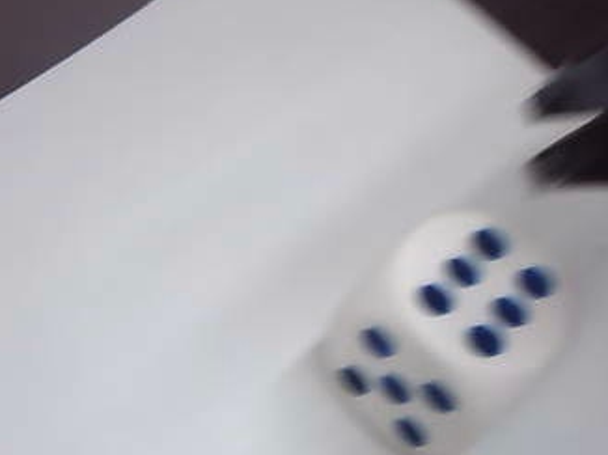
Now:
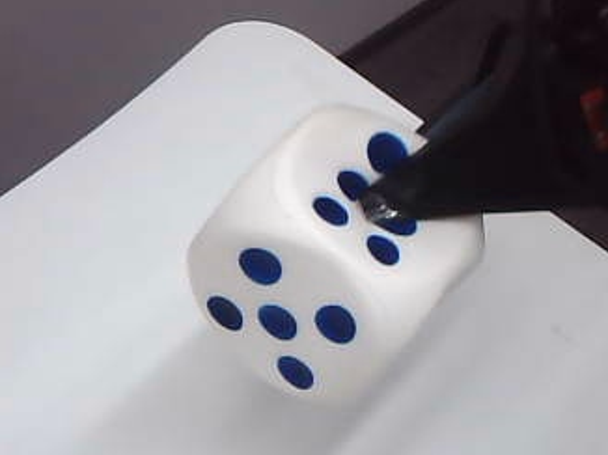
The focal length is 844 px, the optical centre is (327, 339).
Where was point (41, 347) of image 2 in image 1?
[73, 234]
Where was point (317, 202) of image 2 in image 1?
moved
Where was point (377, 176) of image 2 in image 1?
moved
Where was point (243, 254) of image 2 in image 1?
moved
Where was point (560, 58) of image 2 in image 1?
moved
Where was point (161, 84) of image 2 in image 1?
out of view
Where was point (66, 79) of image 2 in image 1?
out of view
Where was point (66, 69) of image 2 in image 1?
out of view
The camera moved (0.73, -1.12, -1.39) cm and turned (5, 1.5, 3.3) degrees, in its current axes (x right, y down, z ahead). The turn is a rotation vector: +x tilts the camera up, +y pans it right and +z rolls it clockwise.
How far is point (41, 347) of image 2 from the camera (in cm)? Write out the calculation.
In image 1: (73, 234)
Lens distortion: small
Corrected for the turn = (73, 234) rotated by (-5, -1.5, -3.3) degrees = (47, 323)
Shift in y = 323 − 347 = -24 px
Pixels from centre = 323 − 339 = -16 px
Depth = (focal length × move down − pixels from centre × move ahead) ÷ shift = (844 × (-1.12) − (-16) × (-1.39)) ÷ (-24) = (-945.28 − 22.24) ÷ (-24) = -967.52 ÷ (-24) = 40.3 cm
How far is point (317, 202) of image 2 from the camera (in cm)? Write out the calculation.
In image 1: it moved, so can't triangulate
Estimated depth ≈ 27.2 cm
